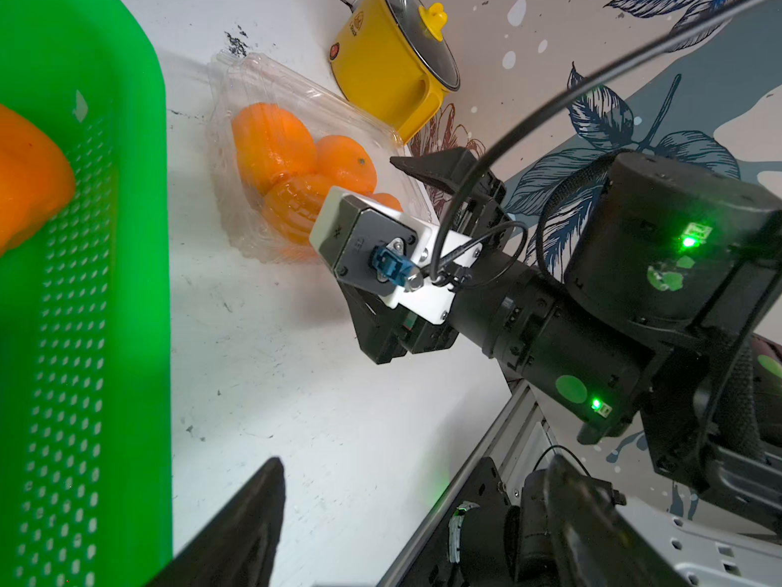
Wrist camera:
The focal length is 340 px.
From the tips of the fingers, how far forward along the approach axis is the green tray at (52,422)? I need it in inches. About 1.6 inches along the axis.
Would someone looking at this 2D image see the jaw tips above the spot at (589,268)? Nope.
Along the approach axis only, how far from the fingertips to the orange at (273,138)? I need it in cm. It's 23.4 centimetres.
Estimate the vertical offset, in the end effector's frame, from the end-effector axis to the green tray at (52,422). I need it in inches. You'd move 1.1 inches down.
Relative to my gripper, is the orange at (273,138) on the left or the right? I'm going with left.
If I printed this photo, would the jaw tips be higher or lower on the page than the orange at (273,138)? The jaw tips are lower in the photo.
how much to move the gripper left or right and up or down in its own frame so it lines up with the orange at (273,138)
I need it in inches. Go 4.5 inches left and 2.3 inches up.
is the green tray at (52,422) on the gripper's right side Nope
